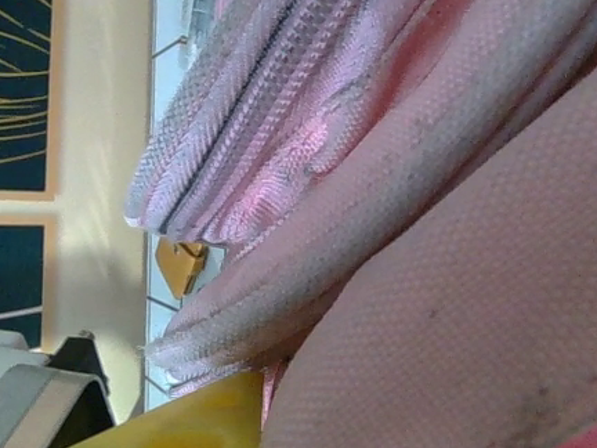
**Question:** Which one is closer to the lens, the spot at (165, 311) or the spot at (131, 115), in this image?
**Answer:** The spot at (165, 311).

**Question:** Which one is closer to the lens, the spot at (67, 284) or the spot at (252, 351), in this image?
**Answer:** The spot at (252, 351).

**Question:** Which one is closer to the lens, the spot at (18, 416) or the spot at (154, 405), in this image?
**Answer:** The spot at (18, 416).

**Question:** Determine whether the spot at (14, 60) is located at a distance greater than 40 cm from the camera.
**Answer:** Yes.

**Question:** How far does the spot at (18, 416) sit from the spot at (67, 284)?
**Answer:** Roughly 61.4 cm.

